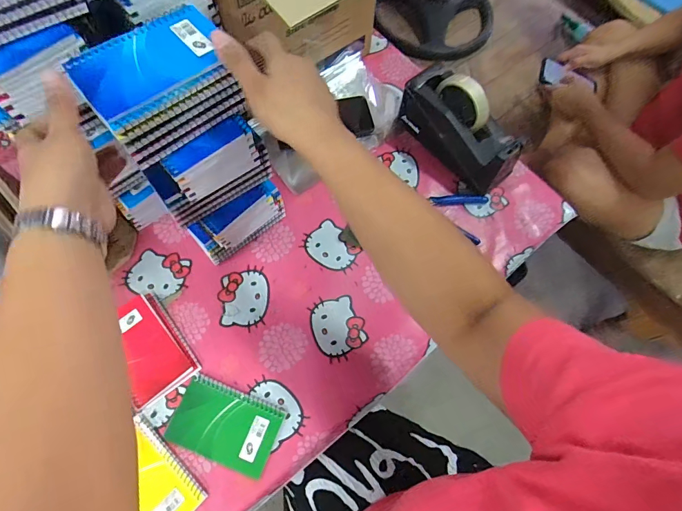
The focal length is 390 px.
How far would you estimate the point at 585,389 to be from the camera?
24.0 cm

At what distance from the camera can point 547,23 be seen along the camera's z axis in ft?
3.97

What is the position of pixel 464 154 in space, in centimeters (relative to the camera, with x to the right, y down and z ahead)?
(18.9, -15.4, 59.2)

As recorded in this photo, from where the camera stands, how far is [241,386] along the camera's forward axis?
512 mm

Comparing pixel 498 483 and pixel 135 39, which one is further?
pixel 135 39

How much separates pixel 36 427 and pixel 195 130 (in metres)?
0.27

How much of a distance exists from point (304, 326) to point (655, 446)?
0.41 meters

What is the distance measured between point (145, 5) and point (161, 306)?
0.36 meters

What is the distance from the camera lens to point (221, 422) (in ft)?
1.61

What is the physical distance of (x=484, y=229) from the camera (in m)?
0.61

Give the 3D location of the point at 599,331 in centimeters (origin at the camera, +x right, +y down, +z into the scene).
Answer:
(97.6, 28.6, 146.7)

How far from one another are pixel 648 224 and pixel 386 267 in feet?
2.75

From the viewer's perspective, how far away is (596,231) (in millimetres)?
969

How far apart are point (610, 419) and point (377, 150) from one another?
516mm

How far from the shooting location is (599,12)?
1156 mm

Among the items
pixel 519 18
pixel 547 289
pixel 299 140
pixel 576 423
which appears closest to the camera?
pixel 576 423

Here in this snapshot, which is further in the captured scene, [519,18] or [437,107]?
[519,18]

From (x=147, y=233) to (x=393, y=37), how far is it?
1.00 m

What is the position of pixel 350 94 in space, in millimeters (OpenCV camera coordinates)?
(17, -285, 688)

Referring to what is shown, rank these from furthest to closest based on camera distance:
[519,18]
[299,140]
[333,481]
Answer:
[519,18] > [333,481] > [299,140]

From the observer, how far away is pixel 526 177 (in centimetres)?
64.9

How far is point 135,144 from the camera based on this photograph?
0.34m

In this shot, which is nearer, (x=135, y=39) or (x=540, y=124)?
(x=135, y=39)
